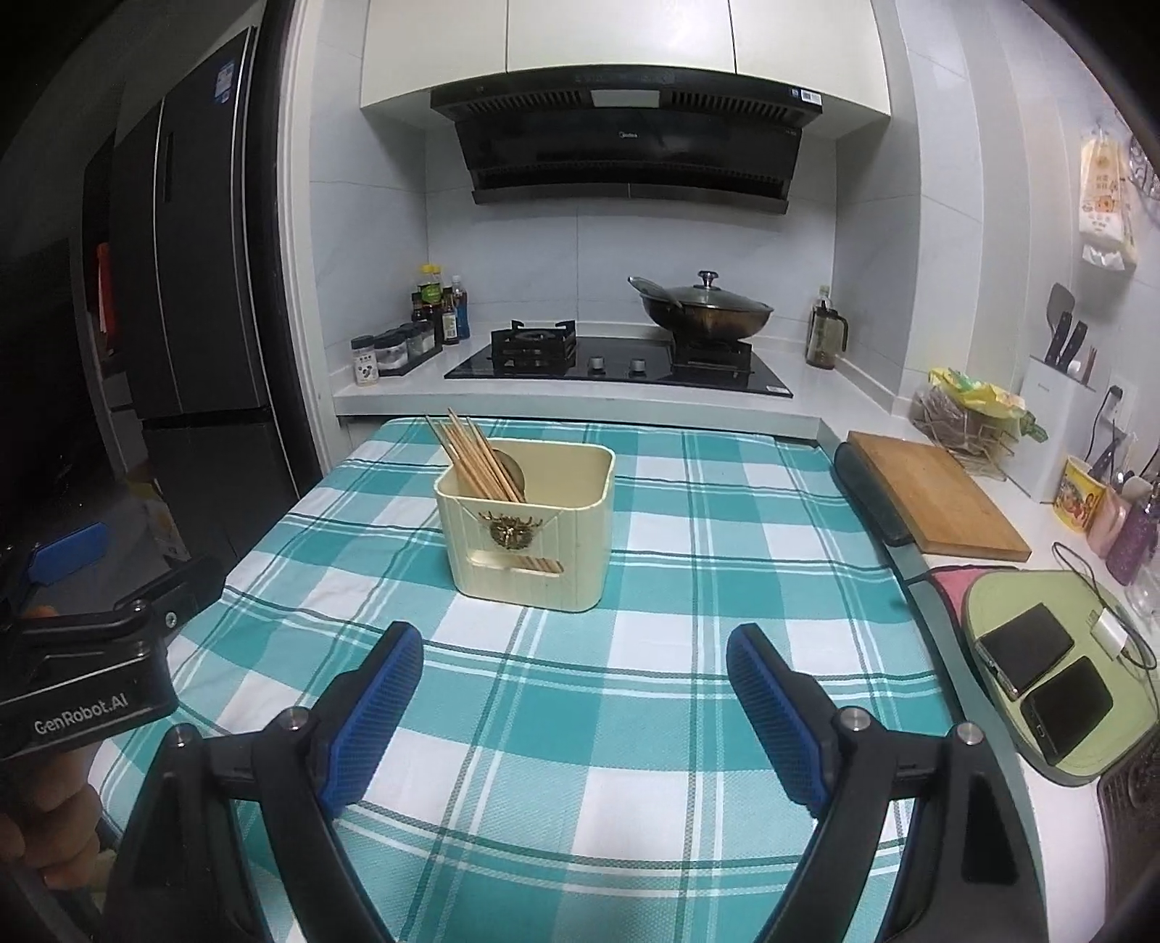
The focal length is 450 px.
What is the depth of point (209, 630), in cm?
37.6
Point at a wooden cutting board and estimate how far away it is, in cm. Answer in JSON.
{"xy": [948, 515], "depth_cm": 42.2}
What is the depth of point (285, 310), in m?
0.72
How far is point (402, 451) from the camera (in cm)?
75.3
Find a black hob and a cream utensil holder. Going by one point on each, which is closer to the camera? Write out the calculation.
Black hob: at (521, 352), depth ≈ 101.1 cm
Cream utensil holder: at (565, 519), depth ≈ 37.6 cm
Compare the depths: 37.6 < 101.1
Closer: cream utensil holder
